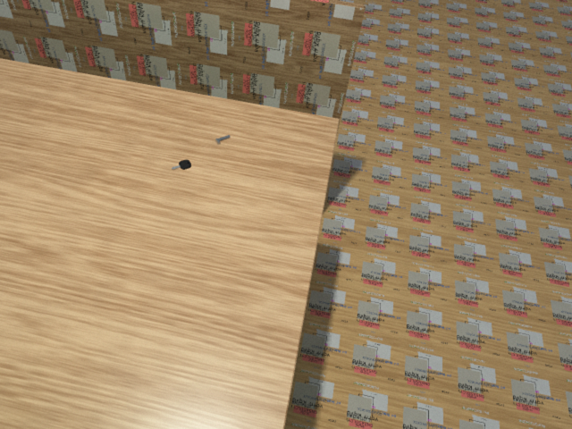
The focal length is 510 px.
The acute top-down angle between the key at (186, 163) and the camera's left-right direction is 30 degrees.
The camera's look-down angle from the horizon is 51 degrees.
